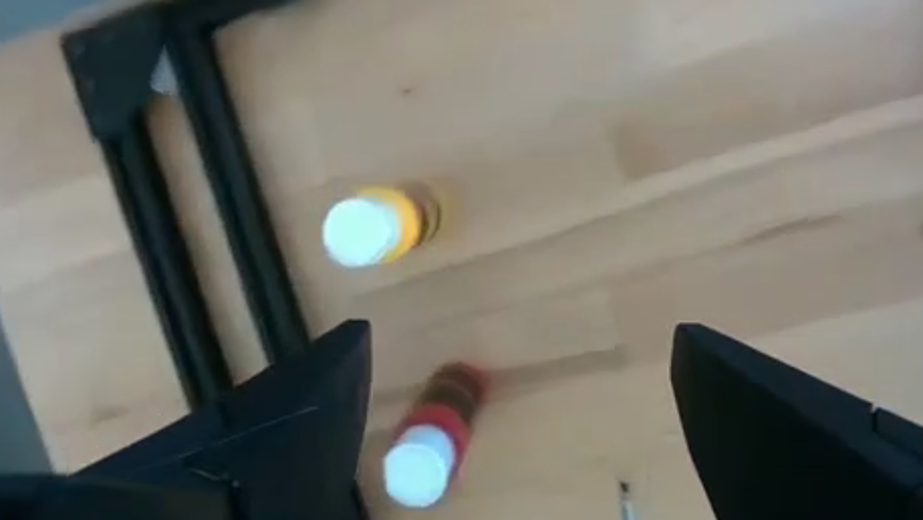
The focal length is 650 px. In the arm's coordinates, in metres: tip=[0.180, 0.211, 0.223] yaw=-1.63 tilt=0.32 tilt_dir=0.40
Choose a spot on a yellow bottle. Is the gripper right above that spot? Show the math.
Yellow bottle: pixel (367, 226)
Spot straight below the gripper: (544, 243)
Gap right in the image: about -0.067 m
Gap up in the image: about 0.013 m
Image right, in the arm's axes = (cos(yaw), sin(yaw)) = (cos(-1.63), sin(-1.63)) = (-0.059, -0.998)
Image up, in the arm's axes = (-sin(yaw), cos(yaw)) = (0.998, -0.059)
Move = gap right * image right + gap up * image up = -0.067 * (-0.059, -0.998) + 0.013 * (0.998, -0.059) = (0.017, 0.066) m
Target = tip + move = (0.180, 0.211) + (0.017, 0.066) = (0.197, 0.277) m
Distance to move = sqrt(0.017^2 + 0.066^2) = 0.068 m
Lined up (within 0.02 m)? 0.068 >= 0.02, so no
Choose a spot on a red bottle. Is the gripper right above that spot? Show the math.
Red bottle: pixel (424, 448)
Spot straight below the gripper: (544, 243)
Gap right in the image: about -0.046 m
Gap up in the image: about -0.078 m
Image right, in the arm's axes = (cos(yaw), sin(yaw)) = (cos(-1.63), sin(-1.63)) = (-0.059, -0.998)
Image up, in the arm's axes = (-sin(yaw), cos(yaw)) = (0.998, -0.059)
Move = gap right * image right + gap up * image up = -0.046 * (-0.059, -0.998) + (-0.078) * (0.998, -0.059) = (-0.075, 0.051) m
Target = tip + move = (0.180, 0.211) + (-0.075, 0.051) = (0.105, 0.262) m
Distance to move = sqrt((-0.075)^2 + 0.051^2) = 0.091 m
Lined up (within 0.02 m)? 0.091 >= 0.02, so no
